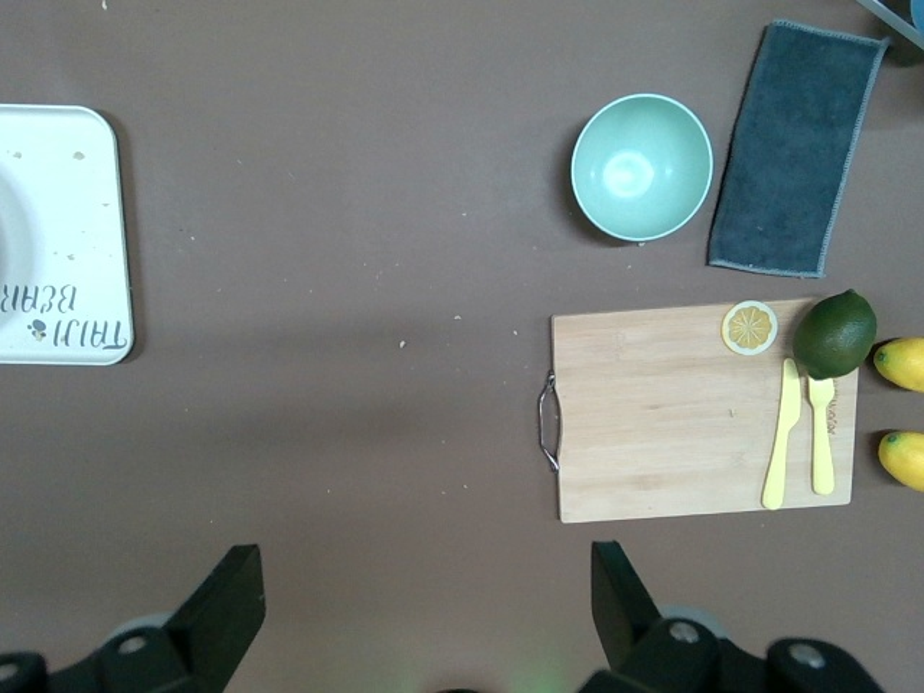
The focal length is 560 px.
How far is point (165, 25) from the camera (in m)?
0.546
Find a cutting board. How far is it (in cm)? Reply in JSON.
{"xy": [669, 415], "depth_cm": 60.7}
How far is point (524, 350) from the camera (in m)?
0.605
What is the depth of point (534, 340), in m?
0.603
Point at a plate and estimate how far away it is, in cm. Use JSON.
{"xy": [65, 299], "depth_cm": 59.3}
